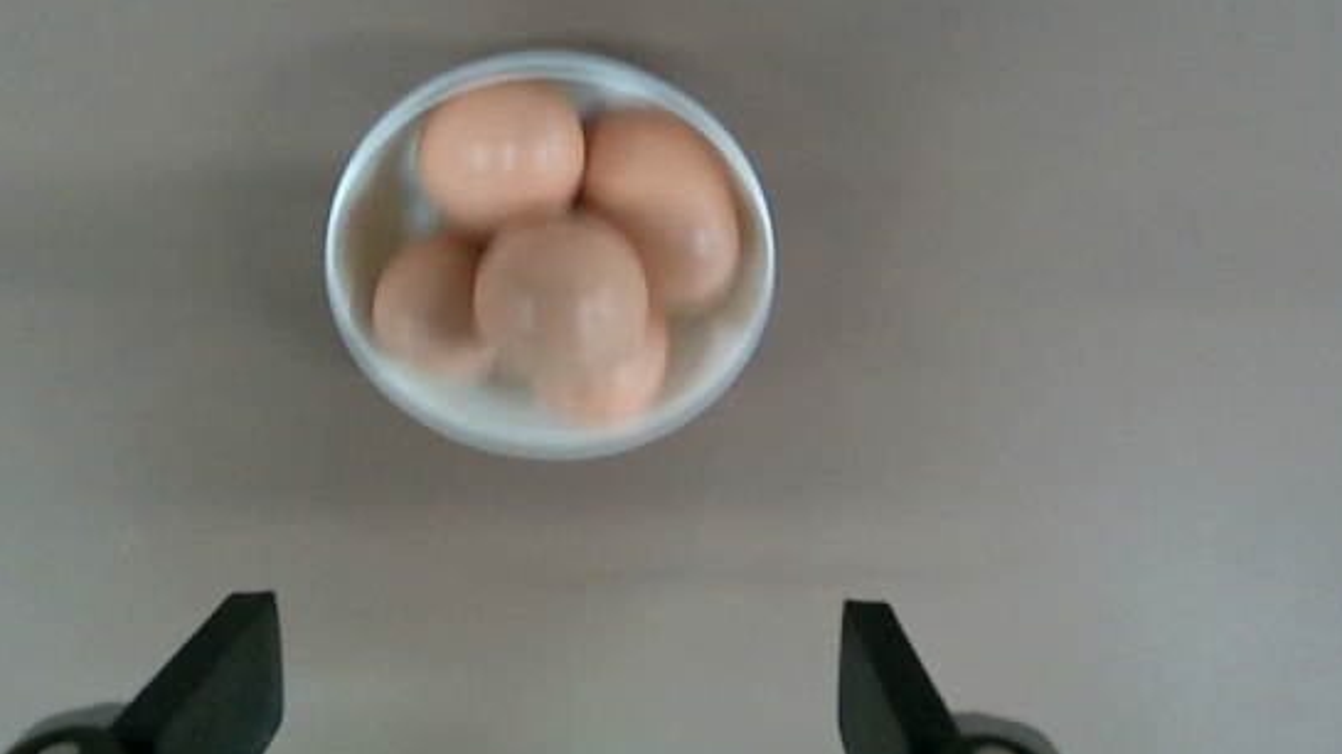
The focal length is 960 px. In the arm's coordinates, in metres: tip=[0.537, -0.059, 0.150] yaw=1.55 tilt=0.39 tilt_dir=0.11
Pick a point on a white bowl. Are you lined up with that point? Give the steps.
White bowl: pixel (382, 208)
Spot straight below the gripper: (565, 308)
Gap right in the picture: about -0.050 m
Gap up in the picture: about 0.021 m
Picture right, in the arm's axes = (cos(yaw), sin(yaw)) = (cos(1.55), sin(1.55)) = (0.021, 1.000)
Picture up, in the arm's axes = (-sin(yaw), cos(yaw)) = (-1.000, 0.021)
Move = gap right * picture right + gap up * picture up = -0.050 * (0.021, 1.000) + 0.021 * (-1.000, 0.021) = (-0.022, -0.050) m
New position = tip + move = (0.537, -0.059) + (-0.022, -0.050) = (0.515, -0.109) m
Distance to move = sqrt((-0.022)^2 + (-0.050)^2) = 0.055 m
Lined up (within 0.02 m)? 0.055 >= 0.02, so no
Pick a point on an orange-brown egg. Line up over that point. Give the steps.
Orange-brown egg: pixel (503, 151)
Spot straight below the gripper: (565, 308)
Gap right in the picture: about -0.014 m
Gap up in the picture: about 0.044 m
Picture right, in the arm's axes = (cos(yaw), sin(yaw)) = (cos(1.55), sin(1.55)) = (0.021, 1.000)
Picture up, in the arm's axes = (-sin(yaw), cos(yaw)) = (-1.000, 0.021)
Move = gap right * picture right + gap up * picture up = -0.014 * (0.021, 1.000) + 0.044 * (-1.000, 0.021) = (-0.044, -0.013) m
New position = tip + move = (0.537, -0.059) + (-0.044, -0.013) = (0.493, -0.072) m
Distance to move = sqrt((-0.044)^2 + (-0.013)^2) = 0.046 m
Already lined up (within 0.02 m)? 0.046 >= 0.02, so no
